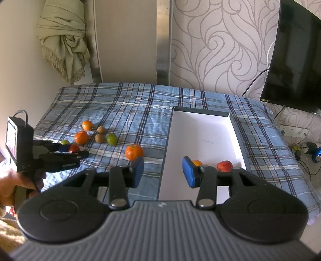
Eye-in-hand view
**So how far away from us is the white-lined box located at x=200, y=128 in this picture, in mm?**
Maybe 408 mm.

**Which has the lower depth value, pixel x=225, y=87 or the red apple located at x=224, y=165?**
That's the red apple located at x=224, y=165.

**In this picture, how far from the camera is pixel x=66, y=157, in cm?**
The camera is 23.9 cm from pixel x=66, y=157.

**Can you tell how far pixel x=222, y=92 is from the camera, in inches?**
Roughly 27.8 in.

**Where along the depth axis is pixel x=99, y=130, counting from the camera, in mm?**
Approximately 381 mm.

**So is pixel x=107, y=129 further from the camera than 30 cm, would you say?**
Yes.

